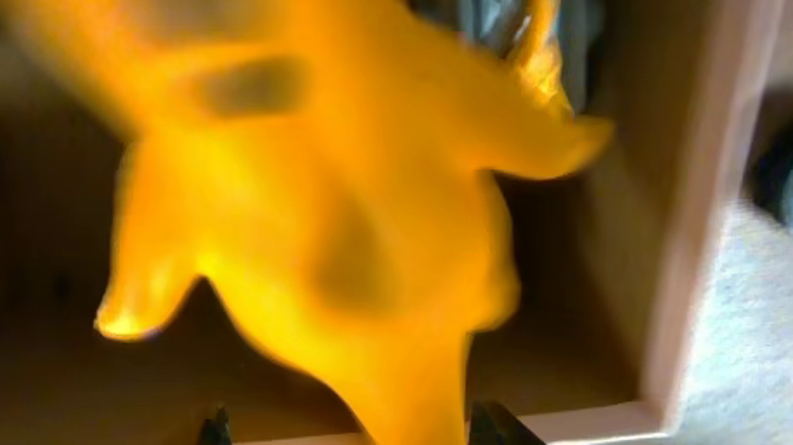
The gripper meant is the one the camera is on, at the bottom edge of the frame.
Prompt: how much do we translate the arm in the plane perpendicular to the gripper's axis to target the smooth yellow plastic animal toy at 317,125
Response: left: 0.8 cm, up: 3.9 cm

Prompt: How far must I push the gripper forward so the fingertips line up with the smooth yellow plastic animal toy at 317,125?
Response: 4.9 cm

